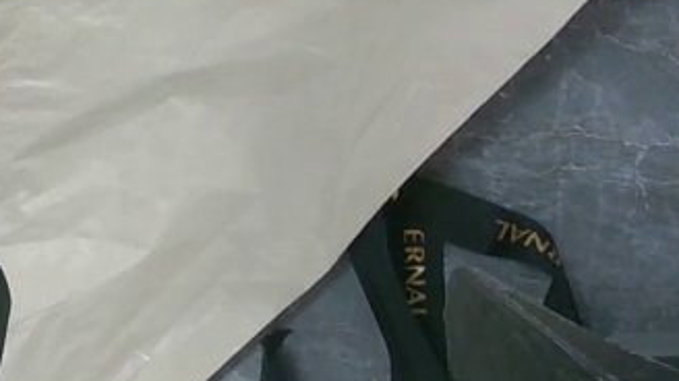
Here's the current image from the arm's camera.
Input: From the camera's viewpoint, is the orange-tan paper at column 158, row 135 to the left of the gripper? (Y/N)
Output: Y
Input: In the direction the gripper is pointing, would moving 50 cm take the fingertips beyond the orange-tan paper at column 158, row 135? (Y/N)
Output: Y
